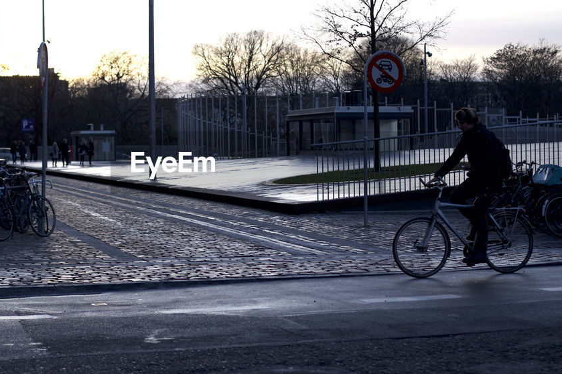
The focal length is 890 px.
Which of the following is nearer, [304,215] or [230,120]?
[304,215]

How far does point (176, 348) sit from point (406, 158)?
12.3 meters

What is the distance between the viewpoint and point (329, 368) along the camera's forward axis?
534 cm

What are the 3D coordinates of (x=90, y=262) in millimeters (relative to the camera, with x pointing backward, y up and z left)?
(-10552, -899, 2267)

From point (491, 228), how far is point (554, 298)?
6.10ft

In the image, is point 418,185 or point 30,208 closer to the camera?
point 30,208

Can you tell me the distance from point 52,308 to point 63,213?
1070 cm

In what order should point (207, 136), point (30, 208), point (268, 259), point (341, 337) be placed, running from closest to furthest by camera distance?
1. point (341, 337)
2. point (268, 259)
3. point (30, 208)
4. point (207, 136)

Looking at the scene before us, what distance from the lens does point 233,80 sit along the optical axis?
77103mm

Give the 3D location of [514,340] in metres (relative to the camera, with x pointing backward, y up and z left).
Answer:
(-6.15, -1.04, -1.57)

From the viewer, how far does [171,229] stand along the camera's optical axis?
48.0ft

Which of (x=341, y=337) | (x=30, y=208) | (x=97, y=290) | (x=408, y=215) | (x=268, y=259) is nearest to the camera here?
(x=341, y=337)

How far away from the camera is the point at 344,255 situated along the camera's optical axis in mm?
11391

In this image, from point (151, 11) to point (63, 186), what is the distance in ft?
22.6

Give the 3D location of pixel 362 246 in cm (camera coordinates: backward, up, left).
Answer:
(-1235, -82, -112)

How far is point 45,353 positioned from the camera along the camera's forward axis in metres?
5.69

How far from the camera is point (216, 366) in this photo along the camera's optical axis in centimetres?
538

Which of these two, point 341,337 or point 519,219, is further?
point 519,219

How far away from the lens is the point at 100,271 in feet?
32.2

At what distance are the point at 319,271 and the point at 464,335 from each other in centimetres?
372

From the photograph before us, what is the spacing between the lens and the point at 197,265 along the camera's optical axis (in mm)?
10308

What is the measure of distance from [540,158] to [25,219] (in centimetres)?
949

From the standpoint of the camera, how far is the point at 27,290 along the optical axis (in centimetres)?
853
